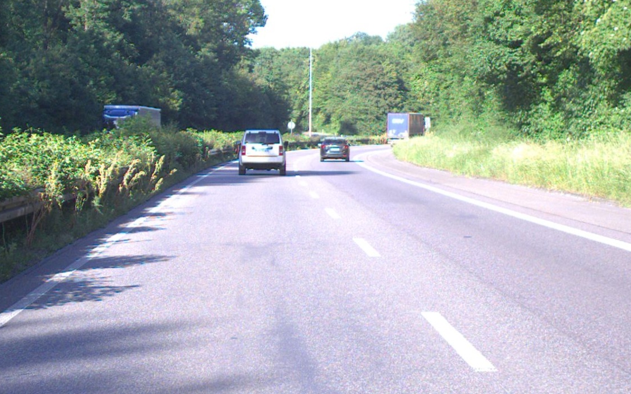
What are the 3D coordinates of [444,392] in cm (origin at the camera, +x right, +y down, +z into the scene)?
(76, 116, 1162)

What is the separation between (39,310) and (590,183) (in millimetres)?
34941

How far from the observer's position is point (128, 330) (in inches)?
593

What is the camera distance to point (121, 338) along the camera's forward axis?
14.5 meters

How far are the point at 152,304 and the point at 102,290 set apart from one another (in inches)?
59.2

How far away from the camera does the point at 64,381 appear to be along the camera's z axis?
12011 mm

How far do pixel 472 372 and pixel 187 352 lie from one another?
2187 millimetres

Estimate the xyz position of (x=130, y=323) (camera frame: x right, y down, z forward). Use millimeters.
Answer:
(-1488, 1016, 15621)

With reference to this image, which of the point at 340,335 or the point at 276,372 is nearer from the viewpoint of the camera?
the point at 276,372

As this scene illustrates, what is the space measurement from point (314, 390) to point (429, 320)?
4.80 metres

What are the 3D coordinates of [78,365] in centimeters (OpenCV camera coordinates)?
(-155, 110, 1275)

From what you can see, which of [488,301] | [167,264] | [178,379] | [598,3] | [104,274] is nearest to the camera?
[178,379]

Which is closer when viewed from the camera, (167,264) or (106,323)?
(106,323)

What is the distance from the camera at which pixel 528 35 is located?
248 ft

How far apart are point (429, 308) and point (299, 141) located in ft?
188

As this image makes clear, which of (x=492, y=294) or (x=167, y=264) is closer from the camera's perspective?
(x=492, y=294)

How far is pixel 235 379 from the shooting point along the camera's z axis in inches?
480

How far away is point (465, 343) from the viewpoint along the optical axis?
14.3 metres

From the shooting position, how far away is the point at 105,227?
3058 centimetres

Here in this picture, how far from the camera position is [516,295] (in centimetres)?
1881

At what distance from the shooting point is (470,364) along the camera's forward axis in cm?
1306

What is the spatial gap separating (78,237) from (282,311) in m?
10.8

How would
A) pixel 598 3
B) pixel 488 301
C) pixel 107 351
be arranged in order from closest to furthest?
pixel 107 351, pixel 488 301, pixel 598 3
